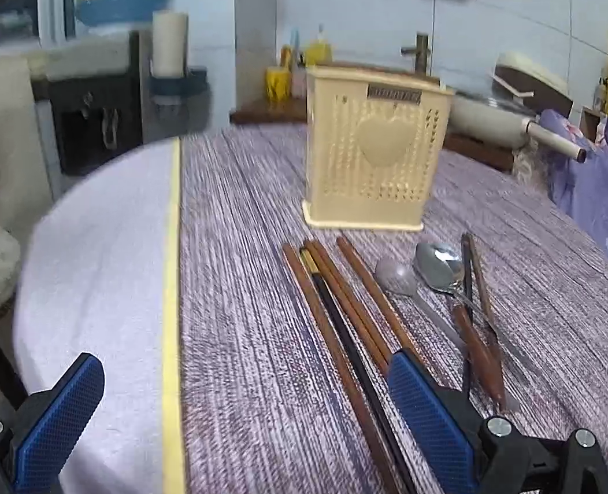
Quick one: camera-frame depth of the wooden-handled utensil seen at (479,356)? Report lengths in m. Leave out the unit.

0.212

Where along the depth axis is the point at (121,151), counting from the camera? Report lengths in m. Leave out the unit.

0.822

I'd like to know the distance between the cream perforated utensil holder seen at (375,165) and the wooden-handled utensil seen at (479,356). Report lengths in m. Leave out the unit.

0.201

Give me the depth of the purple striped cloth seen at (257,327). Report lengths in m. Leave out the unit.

0.236

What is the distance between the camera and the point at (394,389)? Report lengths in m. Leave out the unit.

0.111

